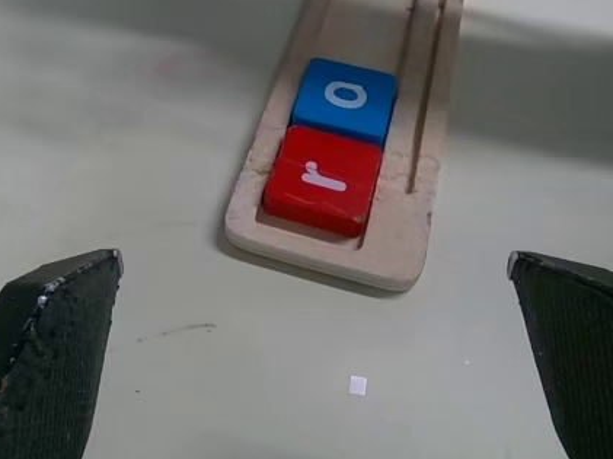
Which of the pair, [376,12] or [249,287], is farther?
[376,12]

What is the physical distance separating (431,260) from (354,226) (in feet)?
0.089

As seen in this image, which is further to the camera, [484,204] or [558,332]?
[484,204]

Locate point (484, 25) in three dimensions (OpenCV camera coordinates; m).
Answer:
(0.075, -0.086, 0.246)

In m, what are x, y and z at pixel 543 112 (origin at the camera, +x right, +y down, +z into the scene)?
(0.089, -0.044, 0.223)

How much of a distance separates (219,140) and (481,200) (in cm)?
9.0

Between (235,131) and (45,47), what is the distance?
82mm

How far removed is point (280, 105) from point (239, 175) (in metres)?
0.030

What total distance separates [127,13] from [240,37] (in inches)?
1.85

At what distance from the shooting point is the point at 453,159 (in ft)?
0.665

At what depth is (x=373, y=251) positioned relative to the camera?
17.2 centimetres

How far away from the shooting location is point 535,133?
0.707ft

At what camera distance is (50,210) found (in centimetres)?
17.0

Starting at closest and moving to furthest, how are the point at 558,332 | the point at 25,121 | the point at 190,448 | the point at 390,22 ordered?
the point at 558,332 < the point at 190,448 < the point at 25,121 < the point at 390,22

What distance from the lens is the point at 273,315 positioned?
0.162 meters

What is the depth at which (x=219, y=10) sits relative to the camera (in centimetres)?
22.9

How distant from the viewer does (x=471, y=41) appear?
23.9 cm

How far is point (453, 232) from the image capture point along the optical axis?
0.611ft

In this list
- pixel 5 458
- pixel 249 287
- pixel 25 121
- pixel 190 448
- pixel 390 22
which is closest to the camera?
pixel 5 458

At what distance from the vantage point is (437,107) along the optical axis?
0.686 feet

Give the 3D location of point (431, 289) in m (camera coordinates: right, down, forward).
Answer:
(0.037, 0.018, 0.174)

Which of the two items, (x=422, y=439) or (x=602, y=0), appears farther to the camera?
(x=602, y=0)

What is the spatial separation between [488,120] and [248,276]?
0.364ft
